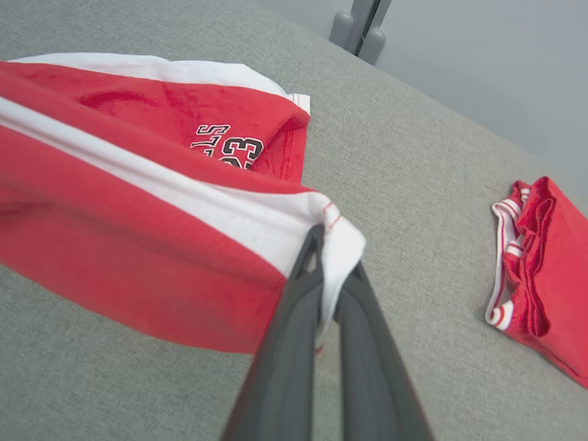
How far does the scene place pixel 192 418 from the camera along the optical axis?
0.629 feet

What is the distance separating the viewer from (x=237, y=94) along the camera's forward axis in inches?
9.93

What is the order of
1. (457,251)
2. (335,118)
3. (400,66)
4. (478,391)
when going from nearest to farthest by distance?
(478,391) < (457,251) < (335,118) < (400,66)

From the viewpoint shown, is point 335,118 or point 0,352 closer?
point 0,352

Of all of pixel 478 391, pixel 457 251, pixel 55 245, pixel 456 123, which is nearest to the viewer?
pixel 55 245

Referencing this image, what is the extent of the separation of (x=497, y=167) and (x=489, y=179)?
0.03m

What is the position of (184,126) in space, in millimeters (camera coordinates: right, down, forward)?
(-86, -75, 250)

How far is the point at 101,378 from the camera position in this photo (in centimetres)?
19.5

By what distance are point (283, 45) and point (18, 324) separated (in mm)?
330

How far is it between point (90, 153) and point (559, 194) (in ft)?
1.23

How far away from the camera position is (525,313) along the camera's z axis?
213 millimetres

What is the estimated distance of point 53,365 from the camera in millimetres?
195

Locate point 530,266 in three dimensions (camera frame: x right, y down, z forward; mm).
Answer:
(207, 40, 238)

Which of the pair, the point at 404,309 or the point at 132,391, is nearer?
the point at 132,391

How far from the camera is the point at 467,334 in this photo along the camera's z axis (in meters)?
0.23

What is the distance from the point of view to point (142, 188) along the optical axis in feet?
0.50

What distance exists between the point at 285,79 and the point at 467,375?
311 millimetres

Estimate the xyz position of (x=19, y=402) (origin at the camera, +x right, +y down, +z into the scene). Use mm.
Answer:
(-163, 108, 188)

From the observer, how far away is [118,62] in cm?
26.0

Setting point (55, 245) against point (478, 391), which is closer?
point (55, 245)

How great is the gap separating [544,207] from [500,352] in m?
0.14

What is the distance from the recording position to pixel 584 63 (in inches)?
16.43

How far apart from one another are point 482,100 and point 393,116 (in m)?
0.39
